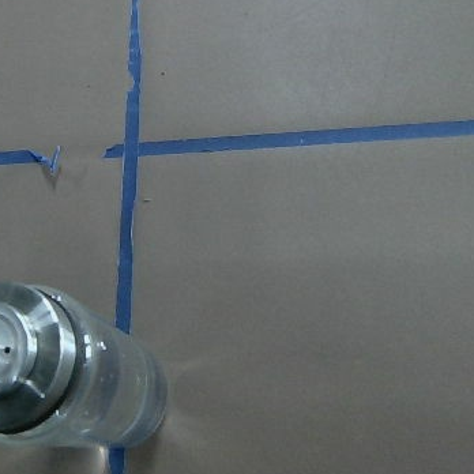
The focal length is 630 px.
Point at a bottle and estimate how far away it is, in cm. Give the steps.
Position in the image: (45, 384)
Opposite edges: (25, 442), (38, 286)
Size in the image = √((38 − 25)² + (442 − 286)²) = 157 px
Physical size ≈ 5.6 cm
Depth = focal length × physical size ÷ size in the image = 630 × 5.6 ÷ 157 = 22.5 cm
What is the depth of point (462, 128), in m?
0.39
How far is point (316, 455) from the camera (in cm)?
33.9
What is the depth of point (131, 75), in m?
0.45
